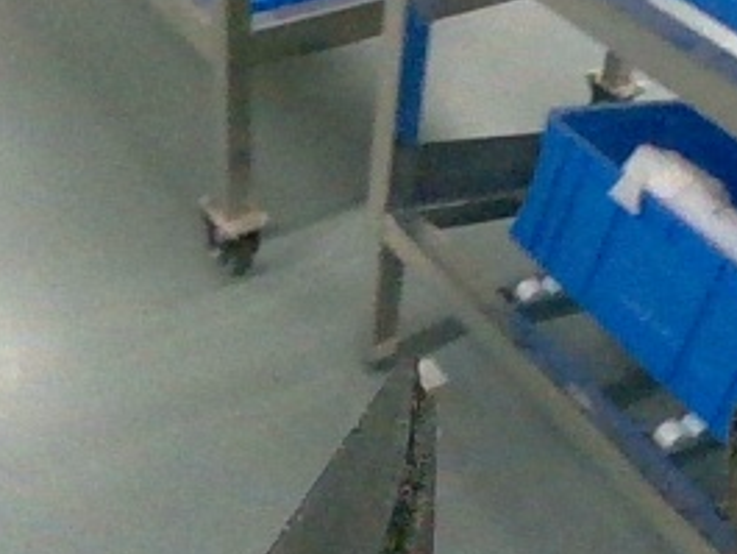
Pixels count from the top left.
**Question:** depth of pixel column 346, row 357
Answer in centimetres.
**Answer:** Looks like 152.8 centimetres.

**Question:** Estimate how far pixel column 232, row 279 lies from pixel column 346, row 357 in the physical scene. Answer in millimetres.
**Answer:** About 223 millimetres apart.

